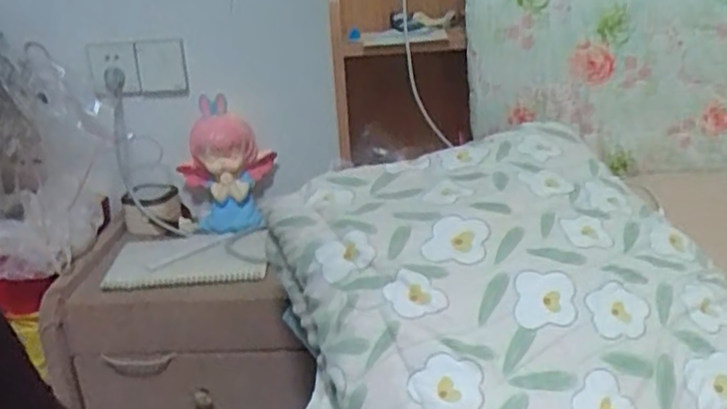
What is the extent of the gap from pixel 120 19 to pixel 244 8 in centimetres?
21.5

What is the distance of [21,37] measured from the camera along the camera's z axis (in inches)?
47.07

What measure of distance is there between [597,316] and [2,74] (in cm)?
89.7

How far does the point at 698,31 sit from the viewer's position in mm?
984

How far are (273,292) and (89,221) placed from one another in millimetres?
370

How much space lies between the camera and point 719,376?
643mm

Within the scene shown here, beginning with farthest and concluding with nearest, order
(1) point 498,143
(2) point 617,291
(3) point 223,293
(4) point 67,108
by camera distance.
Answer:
(4) point 67,108
(3) point 223,293
(1) point 498,143
(2) point 617,291

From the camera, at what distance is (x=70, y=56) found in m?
1.214

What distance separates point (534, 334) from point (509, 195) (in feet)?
0.644

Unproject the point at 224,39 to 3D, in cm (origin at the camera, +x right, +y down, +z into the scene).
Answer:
(-24.0, -28.5, 121.6)

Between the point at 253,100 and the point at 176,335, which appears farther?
the point at 253,100

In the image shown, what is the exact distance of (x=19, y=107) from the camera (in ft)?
3.446

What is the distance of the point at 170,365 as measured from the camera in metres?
1.056

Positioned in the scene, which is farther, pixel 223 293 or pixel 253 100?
pixel 253 100

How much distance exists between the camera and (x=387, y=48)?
993 millimetres

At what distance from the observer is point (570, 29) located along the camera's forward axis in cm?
100.4

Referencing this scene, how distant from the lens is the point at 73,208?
1.147 meters

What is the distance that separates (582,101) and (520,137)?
161mm

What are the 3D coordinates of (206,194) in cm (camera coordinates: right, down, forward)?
(-28.7, -1.9, 128.8)

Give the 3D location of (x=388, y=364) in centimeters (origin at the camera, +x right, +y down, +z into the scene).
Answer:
(2.2, 14.2, 62.5)

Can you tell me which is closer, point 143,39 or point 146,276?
point 146,276

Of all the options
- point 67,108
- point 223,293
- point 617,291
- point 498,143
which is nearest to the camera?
point 617,291

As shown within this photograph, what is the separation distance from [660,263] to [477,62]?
410 millimetres
